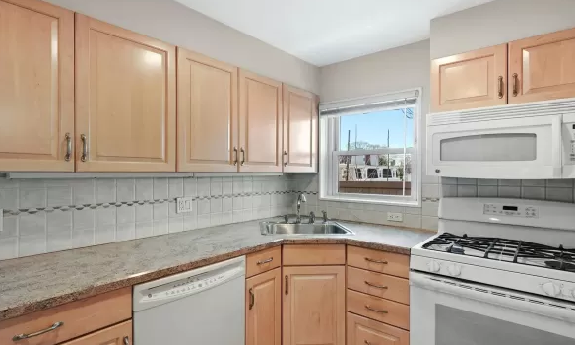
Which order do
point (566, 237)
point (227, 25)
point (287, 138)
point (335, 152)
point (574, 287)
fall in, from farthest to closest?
point (335, 152)
point (287, 138)
point (227, 25)
point (566, 237)
point (574, 287)

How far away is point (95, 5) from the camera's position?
1560 millimetres

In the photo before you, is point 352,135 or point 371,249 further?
point 352,135

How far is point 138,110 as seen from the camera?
1637 mm

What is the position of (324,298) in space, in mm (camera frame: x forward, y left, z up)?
(2133, -243, -844)

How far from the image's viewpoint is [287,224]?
2.72 metres

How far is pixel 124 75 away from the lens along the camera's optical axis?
1577mm

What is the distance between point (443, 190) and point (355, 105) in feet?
3.40

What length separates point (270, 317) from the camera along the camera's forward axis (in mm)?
2016

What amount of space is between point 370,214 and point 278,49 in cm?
160

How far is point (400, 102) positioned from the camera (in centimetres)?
264

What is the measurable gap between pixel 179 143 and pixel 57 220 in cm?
75

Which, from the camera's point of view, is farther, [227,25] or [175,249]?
[227,25]

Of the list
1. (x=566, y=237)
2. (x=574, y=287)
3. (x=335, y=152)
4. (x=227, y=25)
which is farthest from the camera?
(x=335, y=152)

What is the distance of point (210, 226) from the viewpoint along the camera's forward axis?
7.83 ft

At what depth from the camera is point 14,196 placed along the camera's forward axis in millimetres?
1468

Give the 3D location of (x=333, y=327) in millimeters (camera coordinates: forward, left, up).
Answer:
(2144, -303, -1046)

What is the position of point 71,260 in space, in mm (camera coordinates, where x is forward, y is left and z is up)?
(1458, 1039, -422)

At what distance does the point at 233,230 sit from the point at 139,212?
67cm

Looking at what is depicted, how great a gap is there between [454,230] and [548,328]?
30.5 inches

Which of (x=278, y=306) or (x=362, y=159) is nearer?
(x=278, y=306)

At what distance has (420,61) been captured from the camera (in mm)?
2514

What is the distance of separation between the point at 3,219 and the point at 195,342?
109 cm
